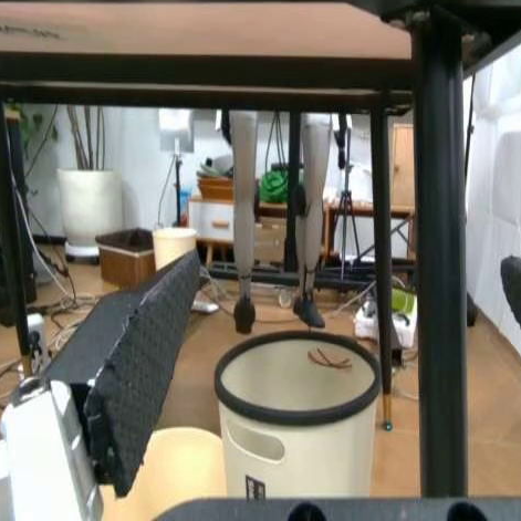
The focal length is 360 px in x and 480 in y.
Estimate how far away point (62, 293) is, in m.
2.022
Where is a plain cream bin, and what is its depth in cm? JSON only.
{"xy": [295, 457], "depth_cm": 40.0}
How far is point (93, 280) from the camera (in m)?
2.241
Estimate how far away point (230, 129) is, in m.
1.207
